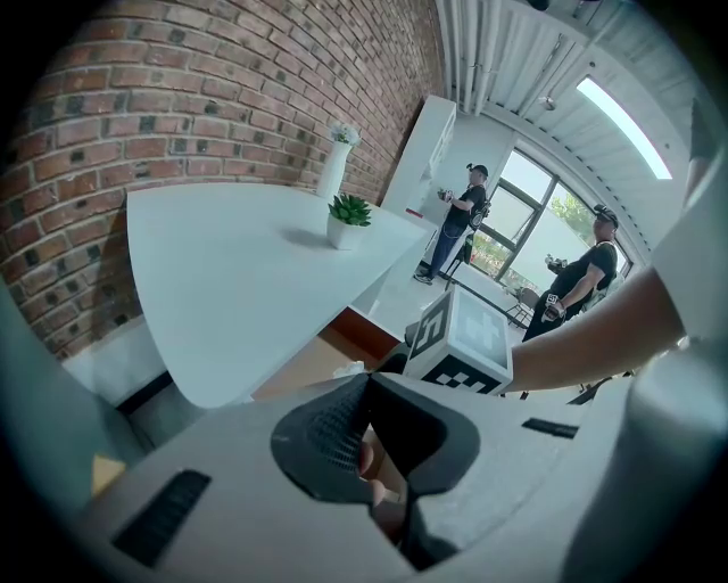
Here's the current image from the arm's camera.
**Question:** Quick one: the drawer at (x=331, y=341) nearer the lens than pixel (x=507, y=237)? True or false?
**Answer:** True

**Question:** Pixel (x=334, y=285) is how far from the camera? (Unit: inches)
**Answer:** Roughly 7.7 in.

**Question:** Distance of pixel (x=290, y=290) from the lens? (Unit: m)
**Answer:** Pixel (x=290, y=290) sits about 0.158 m away.

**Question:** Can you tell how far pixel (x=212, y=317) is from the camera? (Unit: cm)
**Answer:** Maybe 10.1 cm.

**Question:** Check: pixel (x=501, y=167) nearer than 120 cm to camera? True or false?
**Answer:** False

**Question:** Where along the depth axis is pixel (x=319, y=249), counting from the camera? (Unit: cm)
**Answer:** 25.1 cm or so.

